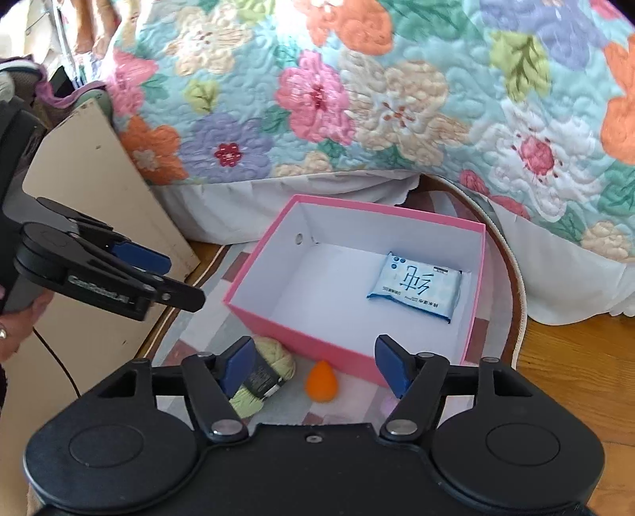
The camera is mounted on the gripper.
Tell me which of point (x=329, y=88) and point (x=278, y=127) is more distant from the lens. Answer: Depth comparison of point (x=329, y=88) and point (x=278, y=127): the farther is point (x=278, y=127).
Tell me which of point (x=561, y=225) and point (x=180, y=292) is more distant from the lens. Answer: Depth comparison of point (x=561, y=225) and point (x=180, y=292): the farther is point (x=561, y=225).
Tell me which of point (x=540, y=235) and point (x=554, y=405) is more distant from the lens. Answer: Depth comparison of point (x=540, y=235) and point (x=554, y=405): the farther is point (x=540, y=235).
I want to know how far point (x=413, y=330) is from the camera. Answer: The picture puts point (x=413, y=330) at a depth of 0.374 meters.
